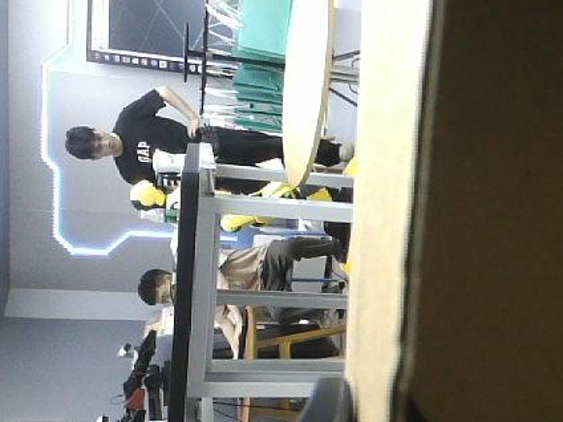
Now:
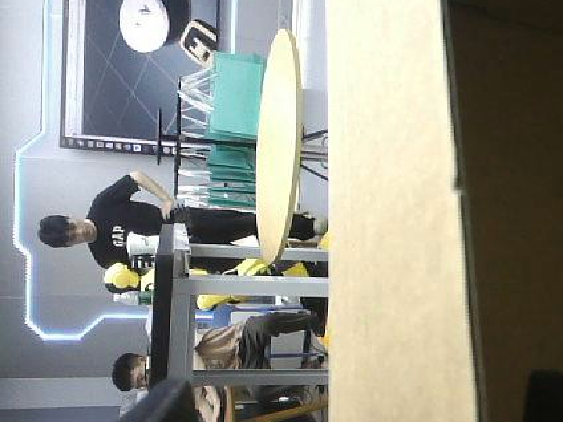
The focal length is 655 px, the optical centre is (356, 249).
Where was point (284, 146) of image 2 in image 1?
[313, 67]
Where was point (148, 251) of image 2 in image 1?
[174, 169]
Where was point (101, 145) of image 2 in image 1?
[127, 60]
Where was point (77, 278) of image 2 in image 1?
[105, 194]
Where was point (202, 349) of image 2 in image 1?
[226, 269]
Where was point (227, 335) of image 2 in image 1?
[251, 256]
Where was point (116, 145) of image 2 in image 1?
[142, 60]
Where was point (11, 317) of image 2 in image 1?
[40, 230]
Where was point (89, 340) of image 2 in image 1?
[116, 256]
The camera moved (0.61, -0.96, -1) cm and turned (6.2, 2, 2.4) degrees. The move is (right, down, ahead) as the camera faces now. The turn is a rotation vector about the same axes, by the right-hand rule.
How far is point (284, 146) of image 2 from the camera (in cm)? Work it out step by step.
In image 1: (313, 67)
Lens distortion: small
Corrected for the turn = (313, 67) rotated by (-6.2, -2, -2.4) degrees = (285, 143)
Disparity in y = 143 − 146 = -3 px, too small to triangulate
Depth by eye ≈ 226.0 cm
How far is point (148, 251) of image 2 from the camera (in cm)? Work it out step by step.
In image 1: (174, 169)
Lens distortion: small
Corrected for the turn = (174, 169) rotated by (-6.2, -2, -2.4) degrees = (149, 248)
Disparity in y = 248 − 251 = -3 px, too small to triangulate
Depth by eye ≈ 293.5 cm
